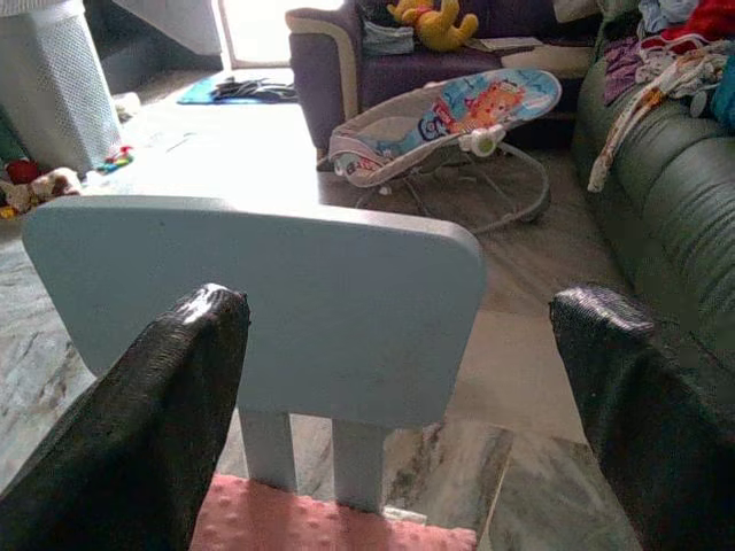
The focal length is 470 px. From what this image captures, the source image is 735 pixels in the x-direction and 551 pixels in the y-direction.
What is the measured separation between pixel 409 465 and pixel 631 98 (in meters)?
0.935

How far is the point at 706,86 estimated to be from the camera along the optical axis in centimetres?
91.3

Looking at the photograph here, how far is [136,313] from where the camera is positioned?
1.242 feet

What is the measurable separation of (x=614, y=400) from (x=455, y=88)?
1.507m

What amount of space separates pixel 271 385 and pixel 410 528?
0.680ft

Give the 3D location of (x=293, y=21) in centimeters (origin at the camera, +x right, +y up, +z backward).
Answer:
(-24.8, 82.6, -150.2)

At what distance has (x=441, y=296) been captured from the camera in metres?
0.313

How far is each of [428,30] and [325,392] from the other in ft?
5.007

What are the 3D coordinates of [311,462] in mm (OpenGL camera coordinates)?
(-108, -349, -867)

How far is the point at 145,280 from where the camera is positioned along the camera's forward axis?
358 millimetres

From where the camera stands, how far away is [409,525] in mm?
461

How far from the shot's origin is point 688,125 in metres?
0.897

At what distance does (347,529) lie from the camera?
1.424 feet

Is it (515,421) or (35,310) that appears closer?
(515,421)

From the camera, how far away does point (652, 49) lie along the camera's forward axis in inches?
41.74

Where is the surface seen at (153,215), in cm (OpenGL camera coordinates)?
(-15.3, 4.2, -32.8)

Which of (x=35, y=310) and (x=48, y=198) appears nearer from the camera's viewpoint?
(x=35, y=310)

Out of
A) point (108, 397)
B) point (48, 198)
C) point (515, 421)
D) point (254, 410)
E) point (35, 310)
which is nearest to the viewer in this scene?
point (108, 397)

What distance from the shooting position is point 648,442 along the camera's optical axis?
7.2 centimetres

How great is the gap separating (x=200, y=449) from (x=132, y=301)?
1.112 ft

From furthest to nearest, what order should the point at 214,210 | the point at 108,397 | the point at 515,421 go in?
the point at 515,421, the point at 214,210, the point at 108,397

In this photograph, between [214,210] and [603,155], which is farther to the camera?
[603,155]
